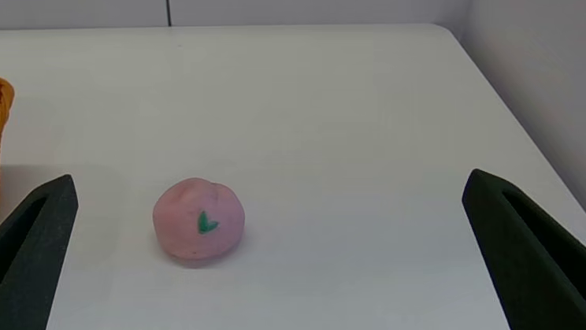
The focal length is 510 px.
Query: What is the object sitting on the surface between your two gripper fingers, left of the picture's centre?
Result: A pink toy peach
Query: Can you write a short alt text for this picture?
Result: A robot gripper's dark fingers frame a white tabletop with a round pink object resting on it.
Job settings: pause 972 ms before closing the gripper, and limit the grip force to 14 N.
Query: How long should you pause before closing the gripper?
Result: I should pause for 972 ms before closing the gripper.
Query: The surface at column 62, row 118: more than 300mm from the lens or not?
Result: Yes
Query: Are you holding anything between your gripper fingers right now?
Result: No, nothing is held
